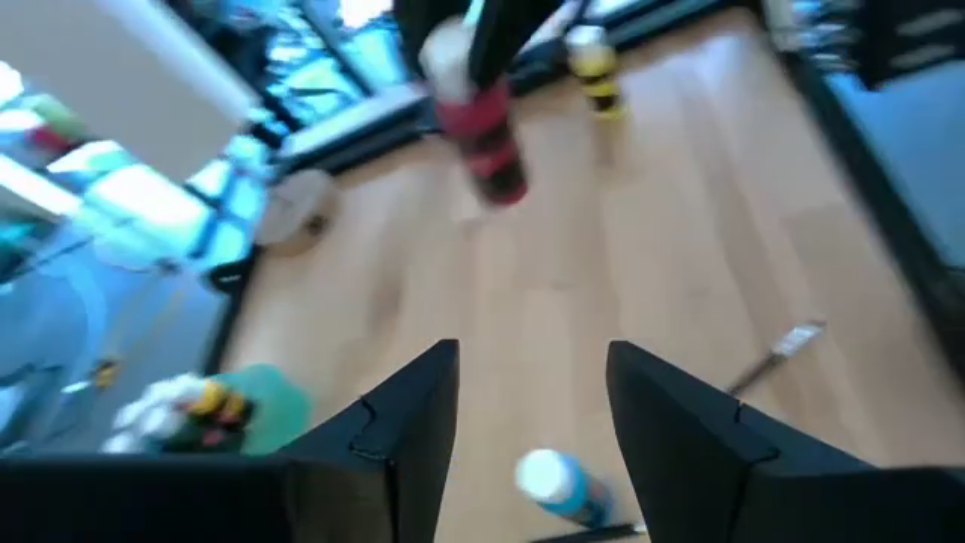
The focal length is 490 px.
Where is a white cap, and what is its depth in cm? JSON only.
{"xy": [545, 475], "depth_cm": 27.1}
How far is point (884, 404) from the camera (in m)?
0.297
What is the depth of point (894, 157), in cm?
37.1
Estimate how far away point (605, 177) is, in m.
0.503
